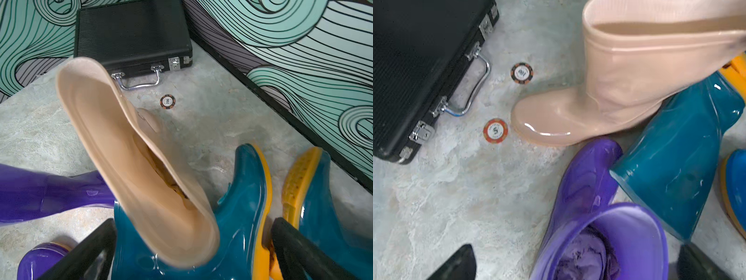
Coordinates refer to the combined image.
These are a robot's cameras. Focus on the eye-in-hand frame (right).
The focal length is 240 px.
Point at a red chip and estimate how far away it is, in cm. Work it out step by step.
Location: (494, 129)
Endpoints: (486, 140), (504, 122)
Apparent span = sqrt((504 - 486)^2 + (140 - 122)^2) = 25 px
Physical span ≈ 4.1 cm
Depth = focal length * physical span / apparent span = 240 * 4.1 / 25 = 39.4 cm
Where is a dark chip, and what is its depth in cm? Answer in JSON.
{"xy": [522, 73], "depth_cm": 44.2}
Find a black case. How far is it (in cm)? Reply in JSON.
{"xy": [380, 52], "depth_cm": 36.9}
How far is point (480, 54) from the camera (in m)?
0.431
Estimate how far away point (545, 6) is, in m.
0.491
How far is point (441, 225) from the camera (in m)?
0.363
